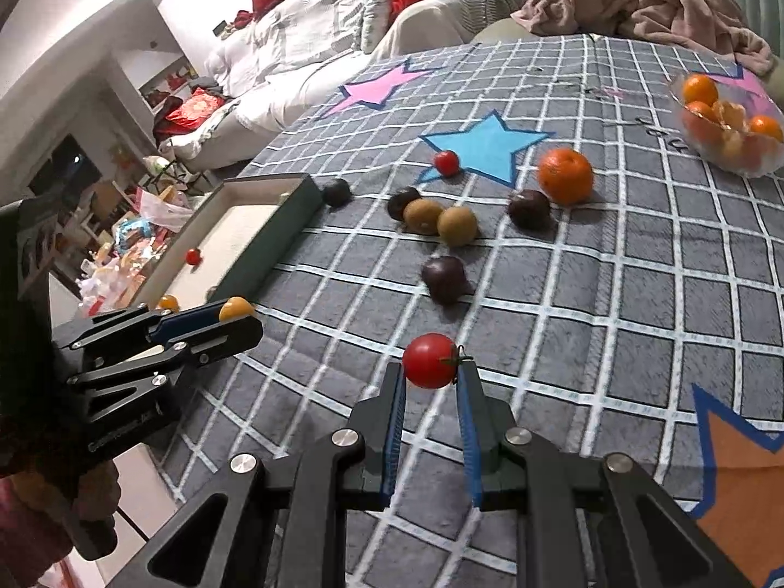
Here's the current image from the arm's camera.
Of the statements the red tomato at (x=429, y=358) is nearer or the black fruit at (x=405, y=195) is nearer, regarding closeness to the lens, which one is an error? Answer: the black fruit is nearer
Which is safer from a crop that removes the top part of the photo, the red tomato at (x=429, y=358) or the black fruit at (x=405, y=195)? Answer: the red tomato
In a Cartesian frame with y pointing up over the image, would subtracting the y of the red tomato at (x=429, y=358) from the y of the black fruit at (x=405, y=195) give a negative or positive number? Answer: positive
